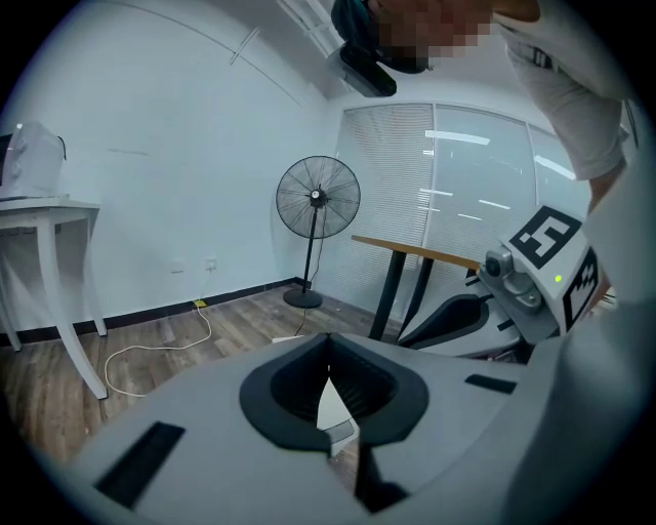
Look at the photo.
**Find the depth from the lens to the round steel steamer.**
No round steel steamer in view, so I can't say.

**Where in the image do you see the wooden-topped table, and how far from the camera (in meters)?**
<420, 251>, 0.45 metres

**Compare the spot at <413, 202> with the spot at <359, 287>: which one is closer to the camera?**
the spot at <413, 202>

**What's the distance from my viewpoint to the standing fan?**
1.43 metres

